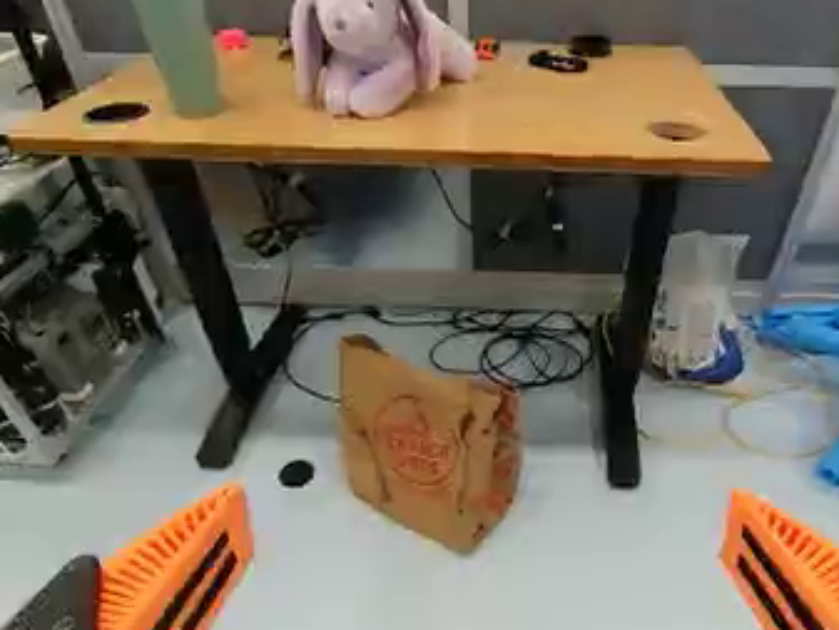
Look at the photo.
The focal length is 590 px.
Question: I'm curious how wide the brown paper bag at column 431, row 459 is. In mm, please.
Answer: 364 mm

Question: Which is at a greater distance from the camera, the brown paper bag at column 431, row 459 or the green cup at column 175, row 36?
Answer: the brown paper bag

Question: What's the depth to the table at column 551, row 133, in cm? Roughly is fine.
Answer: 84 cm

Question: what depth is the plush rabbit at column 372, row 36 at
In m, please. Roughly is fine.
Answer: 0.81 m

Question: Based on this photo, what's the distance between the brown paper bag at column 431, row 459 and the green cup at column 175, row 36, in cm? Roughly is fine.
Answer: 74 cm

